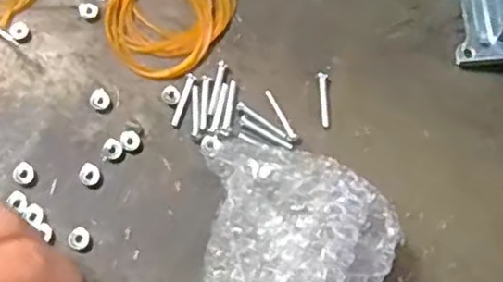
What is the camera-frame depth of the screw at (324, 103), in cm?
32.0
